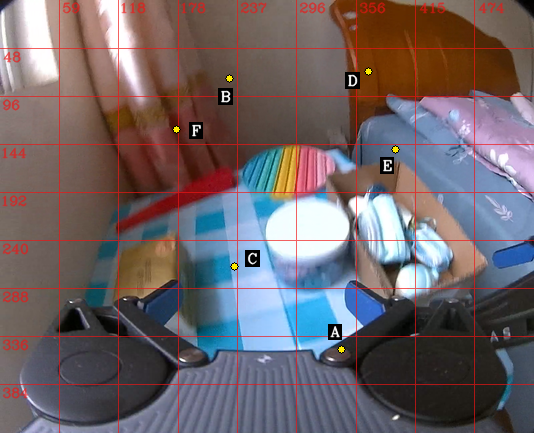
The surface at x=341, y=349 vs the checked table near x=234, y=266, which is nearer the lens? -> the surface at x=341, y=349
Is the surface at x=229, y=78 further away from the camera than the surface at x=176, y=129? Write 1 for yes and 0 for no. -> 1
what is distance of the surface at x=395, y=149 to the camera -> 822 mm
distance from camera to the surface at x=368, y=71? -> 891 mm
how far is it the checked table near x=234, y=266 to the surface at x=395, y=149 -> 796 mm
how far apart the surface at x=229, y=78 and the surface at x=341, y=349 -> 1176 mm
